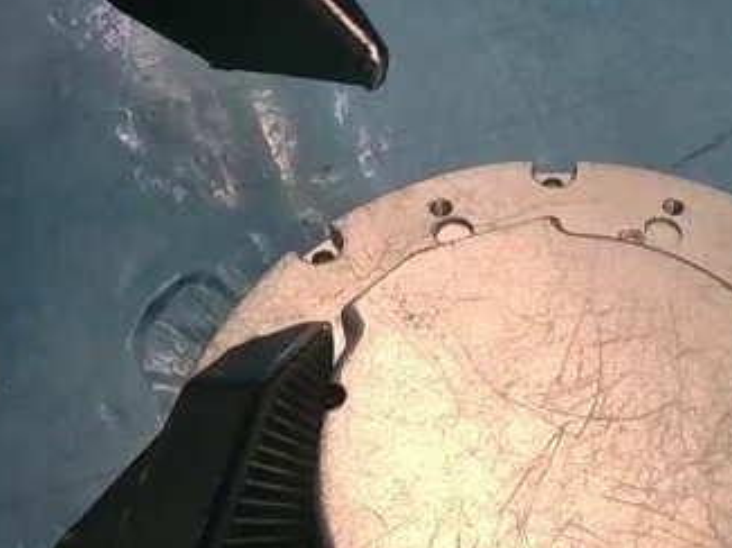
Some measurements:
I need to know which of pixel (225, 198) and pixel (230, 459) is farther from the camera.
Pixel (225, 198), it's more distant.

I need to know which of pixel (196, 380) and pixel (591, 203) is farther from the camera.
Pixel (591, 203), it's more distant.

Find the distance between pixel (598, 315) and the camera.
It's 4.0 inches away.

